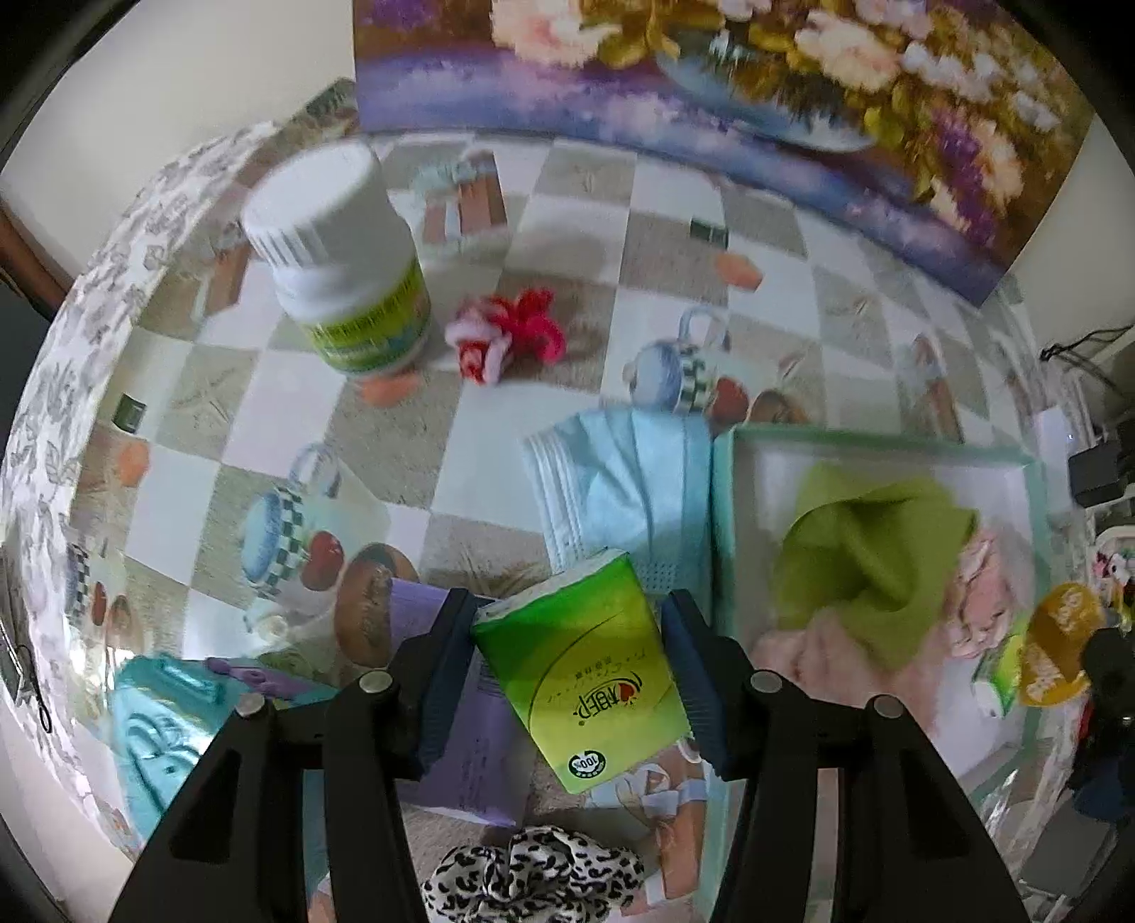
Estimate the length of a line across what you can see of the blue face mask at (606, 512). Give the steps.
True size: about 6.6 cm
Edges: (540, 512), (709, 512)
Size in the image = 709 - 540 = 169 px
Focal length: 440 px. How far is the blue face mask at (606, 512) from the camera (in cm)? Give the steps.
Depth = focal length * true size / size in the image = 440 * 6.6 / 169 = 17.2 cm
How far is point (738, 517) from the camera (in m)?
0.180
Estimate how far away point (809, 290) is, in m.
0.221
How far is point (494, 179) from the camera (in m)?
0.229
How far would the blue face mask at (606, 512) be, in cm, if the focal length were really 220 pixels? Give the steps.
Depth = focal length * true size / size in the image = 220 * 6.6 / 169 = 8.6 cm
